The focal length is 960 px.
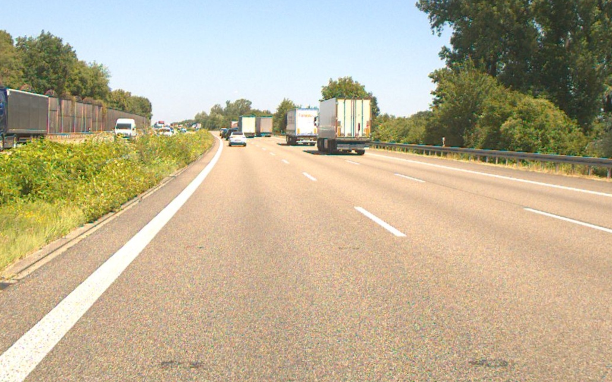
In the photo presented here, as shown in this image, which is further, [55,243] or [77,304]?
[55,243]

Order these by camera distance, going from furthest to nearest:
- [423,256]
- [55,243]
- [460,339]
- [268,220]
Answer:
[268,220]
[55,243]
[423,256]
[460,339]

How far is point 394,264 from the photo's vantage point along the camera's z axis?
1174 centimetres

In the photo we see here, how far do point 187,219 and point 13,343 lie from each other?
10508mm

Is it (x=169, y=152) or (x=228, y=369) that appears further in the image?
(x=169, y=152)

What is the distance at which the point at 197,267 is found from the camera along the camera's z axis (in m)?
11.3

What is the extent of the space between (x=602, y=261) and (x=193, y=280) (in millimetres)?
5273

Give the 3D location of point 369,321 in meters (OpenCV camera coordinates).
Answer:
(0.54, 1.06, 8.29)

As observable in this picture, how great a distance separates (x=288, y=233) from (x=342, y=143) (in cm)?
5285

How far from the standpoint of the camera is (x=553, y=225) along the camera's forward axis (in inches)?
680

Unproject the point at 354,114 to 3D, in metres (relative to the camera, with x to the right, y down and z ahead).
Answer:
(3.42, -5.14, 67.80)

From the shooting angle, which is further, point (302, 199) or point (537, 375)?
point (302, 199)

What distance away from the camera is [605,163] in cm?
3630

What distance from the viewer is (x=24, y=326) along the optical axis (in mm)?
7708

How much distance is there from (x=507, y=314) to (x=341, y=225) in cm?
817

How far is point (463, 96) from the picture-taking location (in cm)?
7242

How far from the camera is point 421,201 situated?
23121mm

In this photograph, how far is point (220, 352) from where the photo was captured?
690 cm

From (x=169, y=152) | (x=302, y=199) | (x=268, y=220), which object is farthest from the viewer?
(x=169, y=152)

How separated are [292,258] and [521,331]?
463cm

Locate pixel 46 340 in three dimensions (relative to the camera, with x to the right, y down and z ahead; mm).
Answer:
(-1942, 1067, 7236)

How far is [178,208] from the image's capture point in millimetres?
20031

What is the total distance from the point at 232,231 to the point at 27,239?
4124 millimetres
